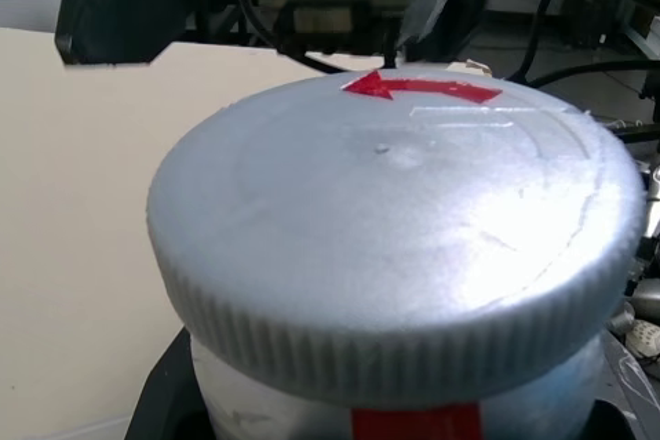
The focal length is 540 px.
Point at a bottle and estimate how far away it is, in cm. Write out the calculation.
Location: (400, 432)
Edge pixels: (156, 254), (620, 293)
Size in the image = sqrt((620 - 156)**2 + (293 - 254)**2) = 466 px
Actual size ~ 5.4 cm
Depth = focal length * actual size / size in the image = 540 * 5.4 / 466 = 6.3 cm
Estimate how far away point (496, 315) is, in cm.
5.5
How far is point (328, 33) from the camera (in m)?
0.20
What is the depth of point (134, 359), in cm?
27.3
